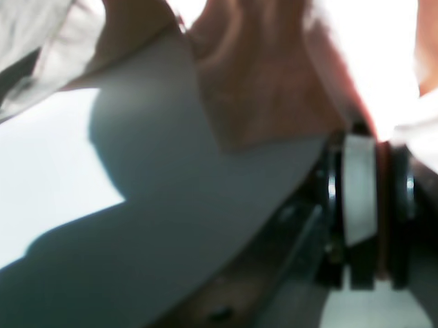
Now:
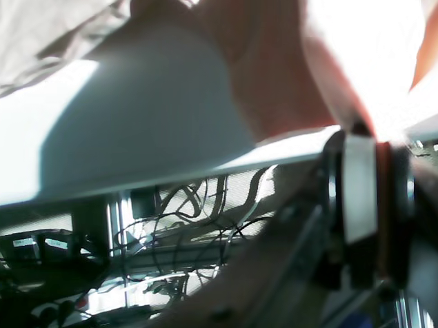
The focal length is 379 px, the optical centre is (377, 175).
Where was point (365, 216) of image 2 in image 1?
moved
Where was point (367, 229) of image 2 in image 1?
moved
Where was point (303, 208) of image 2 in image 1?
on the gripper
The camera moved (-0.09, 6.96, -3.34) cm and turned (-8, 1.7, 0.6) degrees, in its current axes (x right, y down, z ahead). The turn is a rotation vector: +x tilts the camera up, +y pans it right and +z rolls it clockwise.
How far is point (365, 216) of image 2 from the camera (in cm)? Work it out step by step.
In image 1: it moved, so can't triangulate
Estimated depth: about 9.6 cm
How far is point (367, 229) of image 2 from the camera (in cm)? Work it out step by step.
In image 1: it moved, so can't triangulate
Estimated depth: about 9.6 cm
